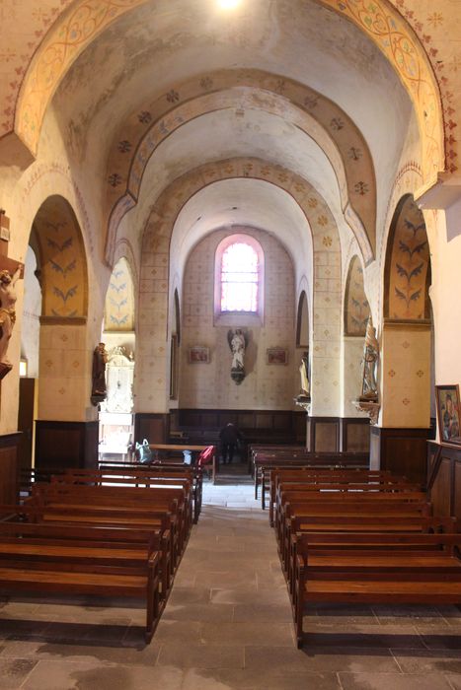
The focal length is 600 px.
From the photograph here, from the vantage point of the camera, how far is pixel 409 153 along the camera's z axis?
9.62 metres

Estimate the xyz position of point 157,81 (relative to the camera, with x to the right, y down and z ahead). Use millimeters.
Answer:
(-1413, -5107, 11539)

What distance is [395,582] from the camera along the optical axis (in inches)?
202

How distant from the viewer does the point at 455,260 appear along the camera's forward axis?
7.02m

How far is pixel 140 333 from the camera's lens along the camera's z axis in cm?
1681

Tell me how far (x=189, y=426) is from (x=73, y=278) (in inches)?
492

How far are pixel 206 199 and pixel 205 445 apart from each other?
7675 mm

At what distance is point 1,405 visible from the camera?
755cm

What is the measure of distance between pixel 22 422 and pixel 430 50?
10984 millimetres

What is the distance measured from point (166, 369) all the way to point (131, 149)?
6762 mm

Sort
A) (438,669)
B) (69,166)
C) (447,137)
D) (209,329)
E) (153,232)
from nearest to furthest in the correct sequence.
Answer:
(438,669)
(447,137)
(69,166)
(153,232)
(209,329)

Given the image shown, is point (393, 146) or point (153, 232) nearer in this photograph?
point (393, 146)

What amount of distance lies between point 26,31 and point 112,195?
17.0ft

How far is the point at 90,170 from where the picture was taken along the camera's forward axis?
11.1 metres

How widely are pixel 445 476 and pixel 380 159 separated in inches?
261

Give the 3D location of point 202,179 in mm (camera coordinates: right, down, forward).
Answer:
(-783, -4685, 16906)

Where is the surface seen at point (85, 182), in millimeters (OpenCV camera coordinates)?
(-2641, -2956, 10859)

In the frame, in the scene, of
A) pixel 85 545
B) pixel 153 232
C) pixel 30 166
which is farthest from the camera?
pixel 153 232

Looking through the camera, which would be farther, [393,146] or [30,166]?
[393,146]

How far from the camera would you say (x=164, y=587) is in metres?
5.66

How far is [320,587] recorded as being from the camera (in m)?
5.02

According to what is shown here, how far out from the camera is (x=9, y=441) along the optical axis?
781 centimetres
